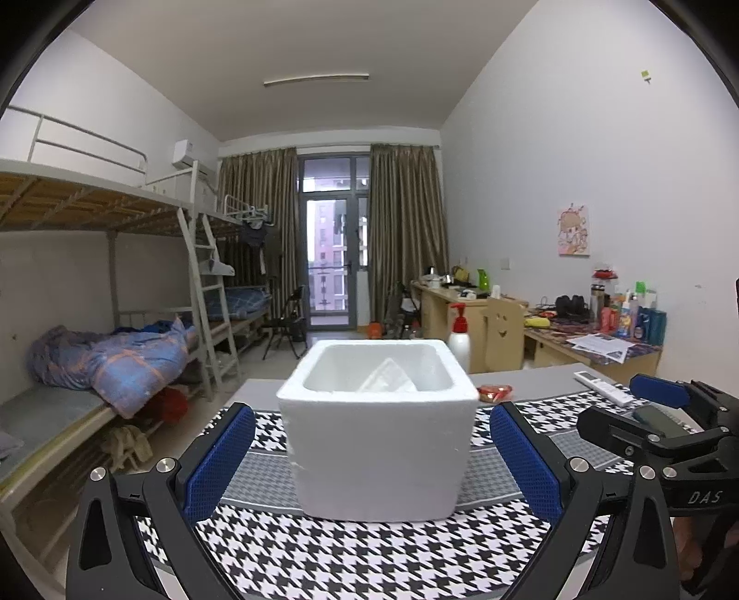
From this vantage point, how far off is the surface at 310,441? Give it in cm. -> The surface at 310,441 has a depth from the camera of 23.3 centimeters.
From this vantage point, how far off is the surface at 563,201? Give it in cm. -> The surface at 563,201 has a depth from the camera of 140.4 centimeters.
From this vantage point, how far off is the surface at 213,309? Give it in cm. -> The surface at 213,309 has a depth from the camera of 291.6 centimeters.
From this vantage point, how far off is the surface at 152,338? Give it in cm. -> The surface at 152,338 has a depth from the camera of 129.1 centimeters.
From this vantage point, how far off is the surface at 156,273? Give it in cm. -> The surface at 156,273 has a depth from the camera of 237.1 centimeters.
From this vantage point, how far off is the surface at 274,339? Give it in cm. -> The surface at 274,339 has a depth from the camera of 366.6 centimeters.
